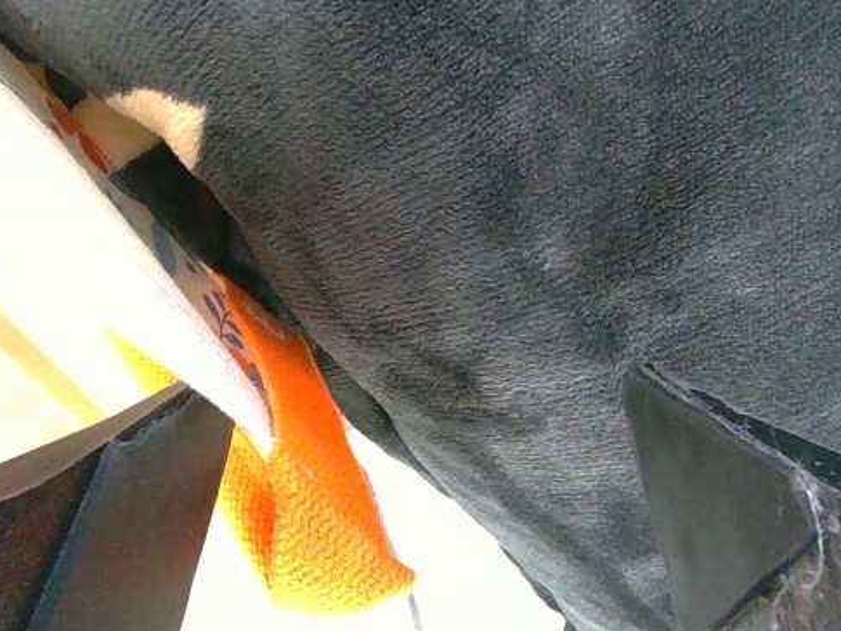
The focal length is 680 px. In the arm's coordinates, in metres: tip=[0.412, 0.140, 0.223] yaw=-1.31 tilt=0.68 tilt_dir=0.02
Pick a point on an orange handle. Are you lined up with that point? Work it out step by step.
Orange handle: at (299, 503)
Spot straight below the gripper: (412, 334)
Error right in the image ≈ -0.029 m
Error up in the image ≈ -0.022 m
Image right, in the arm's axes = (cos(yaw), sin(yaw)) = (cos(-1.31), sin(-1.31)) = (0.258, -0.966)
Image up, in the arm's axes = (-sin(yaw), cos(yaw)) = (0.966, 0.258)
Move = error right × image right + error up × image up = -0.029 × (0.258, -0.966) + (-0.022) × (0.966, 0.258) = (-0.029, 0.022) m
New position = tip + move = (0.412, 0.140) + (-0.029, 0.022) = (0.383, 0.162) m
Distance to move = √((-0.029)² + 0.022²) = 0.036 m
Lined up (within 0.02 m)? 0.036 ≥ 0.02, so no
